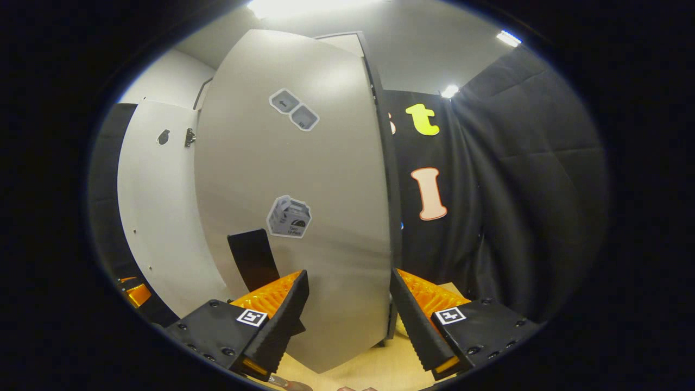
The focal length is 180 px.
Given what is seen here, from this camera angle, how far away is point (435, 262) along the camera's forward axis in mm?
814

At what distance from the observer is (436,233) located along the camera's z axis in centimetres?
81.7

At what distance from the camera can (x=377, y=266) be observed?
266 mm

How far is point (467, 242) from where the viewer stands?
775 millimetres

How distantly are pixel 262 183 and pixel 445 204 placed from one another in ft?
2.907

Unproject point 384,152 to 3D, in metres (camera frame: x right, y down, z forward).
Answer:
(0.054, -0.081, 0.250)

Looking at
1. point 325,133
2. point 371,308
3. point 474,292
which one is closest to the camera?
point 325,133

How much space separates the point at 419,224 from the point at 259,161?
0.802m

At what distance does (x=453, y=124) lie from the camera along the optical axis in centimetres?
85.7

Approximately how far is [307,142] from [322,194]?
0.089m

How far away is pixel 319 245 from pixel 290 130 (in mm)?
200

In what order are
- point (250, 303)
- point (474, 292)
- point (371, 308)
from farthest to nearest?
point (474, 292) > point (371, 308) > point (250, 303)

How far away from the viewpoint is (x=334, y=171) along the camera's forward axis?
0.243 meters

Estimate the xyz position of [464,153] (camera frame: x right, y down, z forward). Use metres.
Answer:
(0.685, -0.306, 0.821)

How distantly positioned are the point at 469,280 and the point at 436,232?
438 mm

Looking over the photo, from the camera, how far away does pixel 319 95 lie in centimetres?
22.8

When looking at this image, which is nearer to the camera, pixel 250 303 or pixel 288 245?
pixel 250 303

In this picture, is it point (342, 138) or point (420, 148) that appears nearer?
point (342, 138)

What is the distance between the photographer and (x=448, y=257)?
31.63 inches

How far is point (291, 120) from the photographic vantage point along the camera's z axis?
22.6 cm

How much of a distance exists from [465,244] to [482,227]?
5.87 inches

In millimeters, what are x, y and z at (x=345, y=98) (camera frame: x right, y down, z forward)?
(-6, -185, 233)

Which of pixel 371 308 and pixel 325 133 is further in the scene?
pixel 371 308
